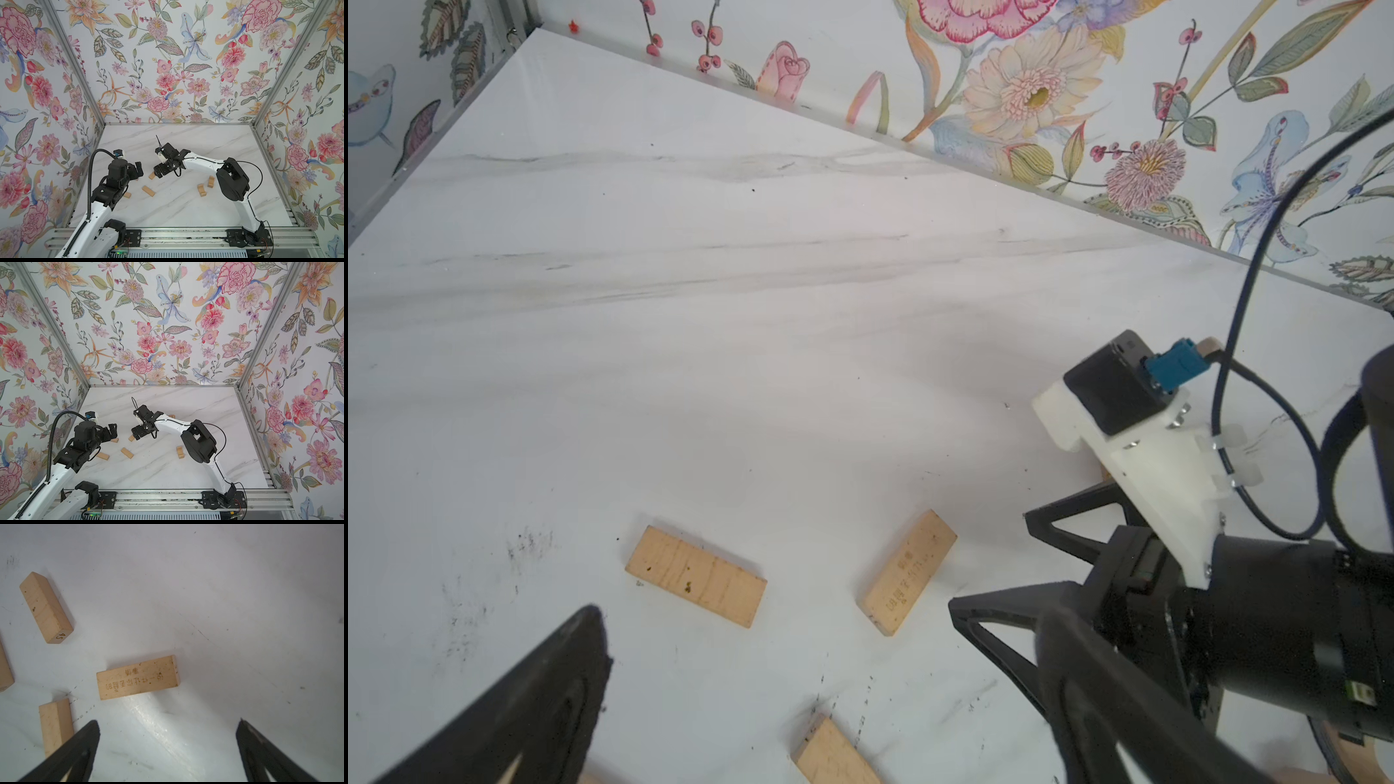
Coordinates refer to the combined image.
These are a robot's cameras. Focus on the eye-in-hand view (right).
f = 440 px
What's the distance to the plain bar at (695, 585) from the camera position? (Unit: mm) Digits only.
244
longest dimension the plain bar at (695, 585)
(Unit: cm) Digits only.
7.5
